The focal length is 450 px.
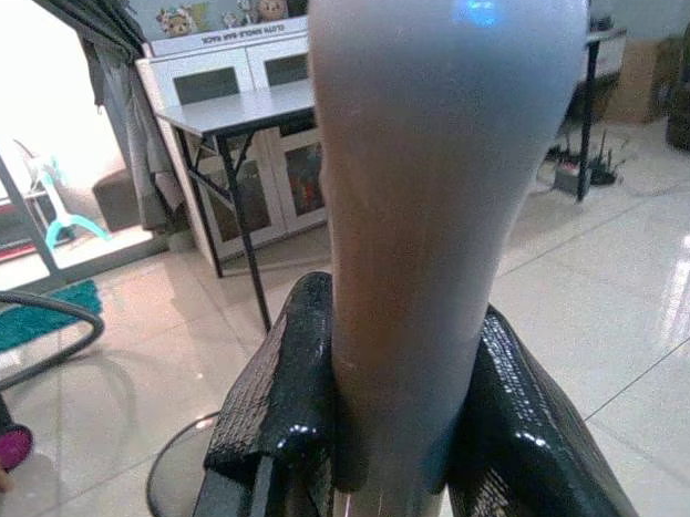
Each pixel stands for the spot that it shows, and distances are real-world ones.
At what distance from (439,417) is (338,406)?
14 millimetres

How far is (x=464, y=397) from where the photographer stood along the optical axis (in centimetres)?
6.2

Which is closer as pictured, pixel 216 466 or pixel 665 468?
pixel 216 466

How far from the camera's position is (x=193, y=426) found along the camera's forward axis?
2.688ft

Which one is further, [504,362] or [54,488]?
[54,488]

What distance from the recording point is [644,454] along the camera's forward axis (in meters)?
0.909

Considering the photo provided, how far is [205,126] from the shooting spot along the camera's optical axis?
106.6 cm

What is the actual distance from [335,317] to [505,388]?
0.024 meters

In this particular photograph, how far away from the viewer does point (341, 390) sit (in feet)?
0.205

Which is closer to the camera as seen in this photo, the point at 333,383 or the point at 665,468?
the point at 333,383

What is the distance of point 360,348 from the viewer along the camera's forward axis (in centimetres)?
6.0

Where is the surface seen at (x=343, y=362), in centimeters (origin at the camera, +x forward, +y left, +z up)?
(6.2, 0.0, -1.4)

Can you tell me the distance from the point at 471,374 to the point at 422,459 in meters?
0.015

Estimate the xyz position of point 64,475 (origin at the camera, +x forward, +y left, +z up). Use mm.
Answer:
(1039, 647, -501)

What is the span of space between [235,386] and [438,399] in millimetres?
30

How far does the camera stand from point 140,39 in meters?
1.593

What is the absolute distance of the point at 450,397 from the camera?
0.061 m

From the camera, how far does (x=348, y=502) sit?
7.0 cm

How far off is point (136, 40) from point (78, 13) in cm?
18.3

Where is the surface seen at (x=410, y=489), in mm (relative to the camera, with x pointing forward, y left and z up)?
(69, -10, -36)

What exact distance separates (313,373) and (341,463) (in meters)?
0.016
